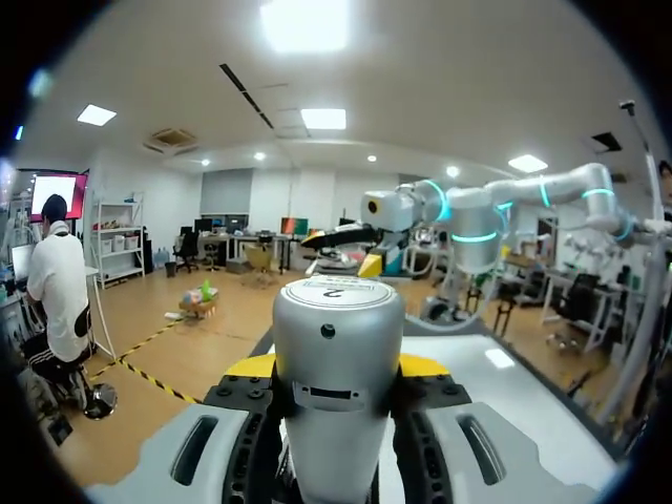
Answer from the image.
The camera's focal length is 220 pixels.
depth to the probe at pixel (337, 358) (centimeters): 6.8
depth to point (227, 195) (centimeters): 484.6
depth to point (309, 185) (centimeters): 476.5
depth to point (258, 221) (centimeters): 493.9
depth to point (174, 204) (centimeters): 416.5
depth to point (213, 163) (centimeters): 424.8
